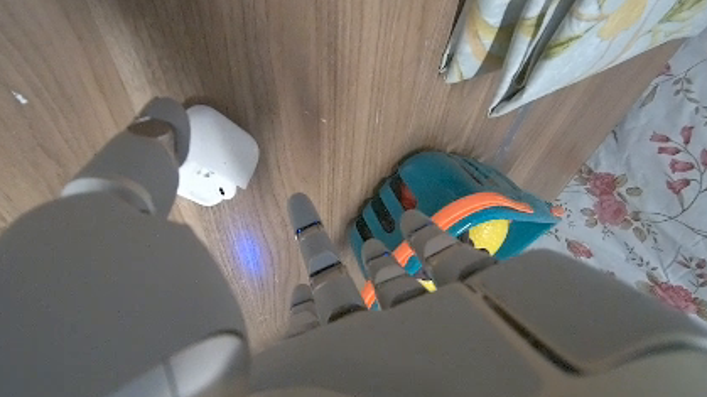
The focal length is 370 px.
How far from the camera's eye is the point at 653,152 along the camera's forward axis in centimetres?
63.4

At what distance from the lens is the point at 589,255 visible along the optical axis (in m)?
0.801

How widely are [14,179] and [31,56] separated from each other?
2.64 inches

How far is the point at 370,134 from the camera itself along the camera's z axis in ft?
1.034

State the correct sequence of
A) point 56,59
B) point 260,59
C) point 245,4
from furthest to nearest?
1. point 260,59
2. point 245,4
3. point 56,59

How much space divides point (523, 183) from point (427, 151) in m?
0.289

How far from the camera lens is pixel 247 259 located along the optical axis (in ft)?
1.126

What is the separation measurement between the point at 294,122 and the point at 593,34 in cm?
17.8

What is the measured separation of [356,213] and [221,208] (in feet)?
0.525

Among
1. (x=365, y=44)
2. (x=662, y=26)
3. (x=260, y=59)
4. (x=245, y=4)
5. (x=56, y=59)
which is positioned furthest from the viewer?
(x=662, y=26)

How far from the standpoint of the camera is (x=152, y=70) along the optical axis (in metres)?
0.179

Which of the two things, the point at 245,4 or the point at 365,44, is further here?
the point at 365,44

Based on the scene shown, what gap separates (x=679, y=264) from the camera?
669 mm

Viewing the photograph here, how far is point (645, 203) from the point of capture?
0.673 meters

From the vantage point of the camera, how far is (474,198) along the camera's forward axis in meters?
0.300

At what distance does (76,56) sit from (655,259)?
2.745 feet

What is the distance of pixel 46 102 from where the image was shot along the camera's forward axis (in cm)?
15.9

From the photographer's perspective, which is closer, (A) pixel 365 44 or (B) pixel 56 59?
(B) pixel 56 59

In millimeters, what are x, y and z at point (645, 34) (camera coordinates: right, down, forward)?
(190, -99, 286)

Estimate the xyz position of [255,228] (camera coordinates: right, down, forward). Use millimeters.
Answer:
(-87, 25, 318)

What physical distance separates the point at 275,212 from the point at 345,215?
90 mm

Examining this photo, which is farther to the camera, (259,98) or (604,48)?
(604,48)

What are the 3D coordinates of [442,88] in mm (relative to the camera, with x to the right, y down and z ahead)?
(71, -82, 328)
